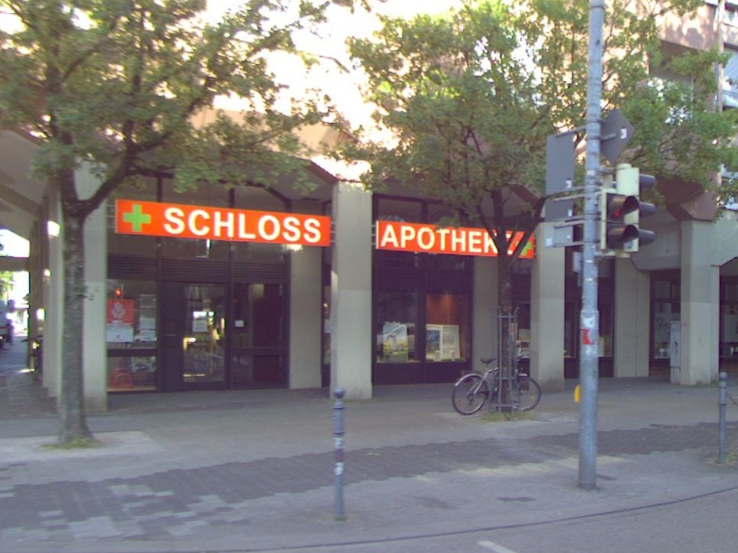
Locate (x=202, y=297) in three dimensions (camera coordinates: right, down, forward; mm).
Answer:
(-5060, 659, 23529)

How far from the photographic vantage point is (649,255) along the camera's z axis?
21.2m

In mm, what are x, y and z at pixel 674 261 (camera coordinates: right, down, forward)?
(8454, -394, 20623)

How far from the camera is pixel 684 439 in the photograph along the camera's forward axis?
982 centimetres

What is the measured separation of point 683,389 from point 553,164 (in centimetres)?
1048

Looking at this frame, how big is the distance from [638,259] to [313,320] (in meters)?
10.1

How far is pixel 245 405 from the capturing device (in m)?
13.4

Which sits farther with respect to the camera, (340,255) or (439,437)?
(340,255)

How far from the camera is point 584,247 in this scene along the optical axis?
7.61 metres

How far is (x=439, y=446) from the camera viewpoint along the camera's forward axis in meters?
9.41

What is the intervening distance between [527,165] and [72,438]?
6679 millimetres

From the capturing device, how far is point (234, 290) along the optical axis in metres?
17.0

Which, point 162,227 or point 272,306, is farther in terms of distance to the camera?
point 272,306

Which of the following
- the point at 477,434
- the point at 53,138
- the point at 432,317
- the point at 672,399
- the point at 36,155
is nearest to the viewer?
the point at 36,155

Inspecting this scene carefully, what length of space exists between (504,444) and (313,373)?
8263 millimetres

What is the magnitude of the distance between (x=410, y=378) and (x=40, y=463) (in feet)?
37.3

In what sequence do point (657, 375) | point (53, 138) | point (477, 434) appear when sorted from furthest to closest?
point (657, 375), point (477, 434), point (53, 138)

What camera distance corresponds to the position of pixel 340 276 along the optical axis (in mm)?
14844

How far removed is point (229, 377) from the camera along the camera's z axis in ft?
55.0

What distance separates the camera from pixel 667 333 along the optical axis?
2206 centimetres

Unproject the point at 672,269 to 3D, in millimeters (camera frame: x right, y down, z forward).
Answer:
(9109, -200, 22378)

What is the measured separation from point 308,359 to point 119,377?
432 cm

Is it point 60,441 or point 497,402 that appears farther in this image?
point 497,402
